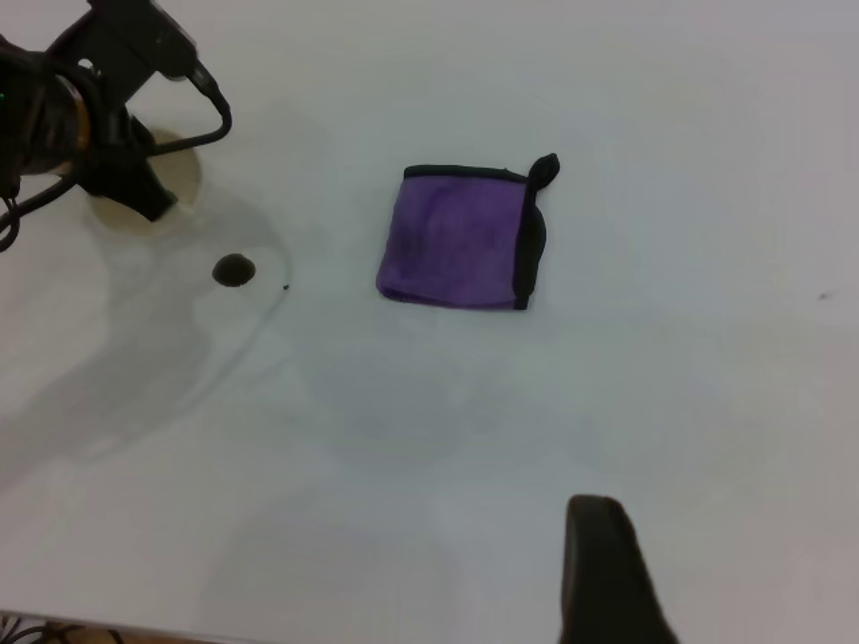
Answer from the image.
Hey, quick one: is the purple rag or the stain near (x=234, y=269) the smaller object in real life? stain
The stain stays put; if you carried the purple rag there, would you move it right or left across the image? left
